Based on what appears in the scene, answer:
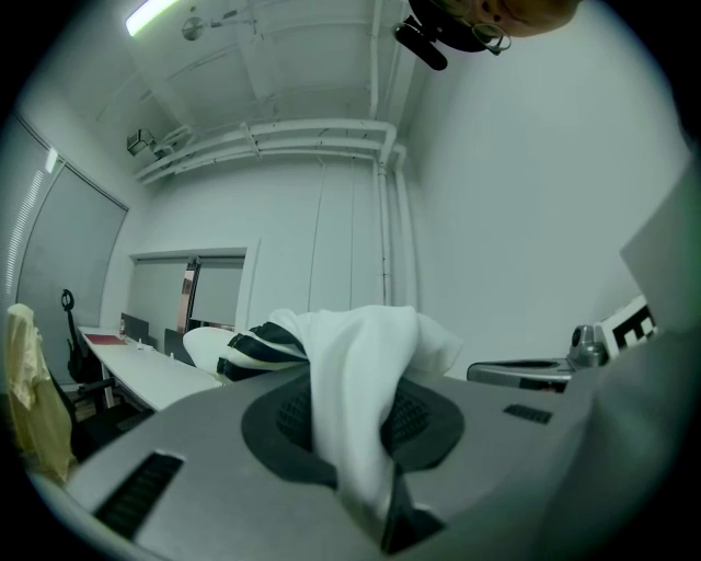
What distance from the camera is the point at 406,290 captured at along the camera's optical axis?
116.3 centimetres

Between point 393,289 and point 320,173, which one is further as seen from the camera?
point 320,173

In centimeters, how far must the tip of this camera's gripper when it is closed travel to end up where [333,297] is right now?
109.3

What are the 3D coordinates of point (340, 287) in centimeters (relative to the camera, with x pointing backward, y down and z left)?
(-121.0, 6.2, 8.5)

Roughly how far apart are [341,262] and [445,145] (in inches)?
51.04

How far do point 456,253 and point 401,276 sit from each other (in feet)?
1.437

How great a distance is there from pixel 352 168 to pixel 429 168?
0.761 metres

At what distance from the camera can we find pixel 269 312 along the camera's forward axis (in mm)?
1134

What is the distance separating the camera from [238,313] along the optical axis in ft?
3.584

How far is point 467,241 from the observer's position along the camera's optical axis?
0.912 meters

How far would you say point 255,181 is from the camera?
1.415 metres

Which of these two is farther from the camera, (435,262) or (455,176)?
(435,262)

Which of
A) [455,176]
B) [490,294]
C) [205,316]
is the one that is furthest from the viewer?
[205,316]

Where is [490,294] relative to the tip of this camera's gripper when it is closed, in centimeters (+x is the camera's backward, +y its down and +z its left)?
(-61.1, 2.6, -72.3)

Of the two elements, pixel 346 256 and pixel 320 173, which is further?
pixel 320 173

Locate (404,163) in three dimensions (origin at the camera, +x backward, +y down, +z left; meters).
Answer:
(-1.575, -1.288, -0.590)

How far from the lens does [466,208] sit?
0.901 meters

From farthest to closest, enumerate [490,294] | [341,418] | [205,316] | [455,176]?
[205,316]
[455,176]
[490,294]
[341,418]

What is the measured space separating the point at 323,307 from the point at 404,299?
0.610 meters

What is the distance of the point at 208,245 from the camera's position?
122.9 cm

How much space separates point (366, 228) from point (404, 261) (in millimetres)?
417

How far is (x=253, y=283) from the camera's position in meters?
1.178

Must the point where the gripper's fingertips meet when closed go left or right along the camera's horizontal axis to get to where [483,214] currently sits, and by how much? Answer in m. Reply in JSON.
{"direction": "right", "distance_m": 0.742}

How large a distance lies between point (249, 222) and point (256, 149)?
30.28 inches

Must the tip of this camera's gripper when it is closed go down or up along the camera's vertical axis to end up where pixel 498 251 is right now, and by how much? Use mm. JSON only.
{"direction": "up", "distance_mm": 194}

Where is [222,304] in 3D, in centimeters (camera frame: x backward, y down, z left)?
(-128.5, 22.9, 118.2)

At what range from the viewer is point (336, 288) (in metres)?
1.208
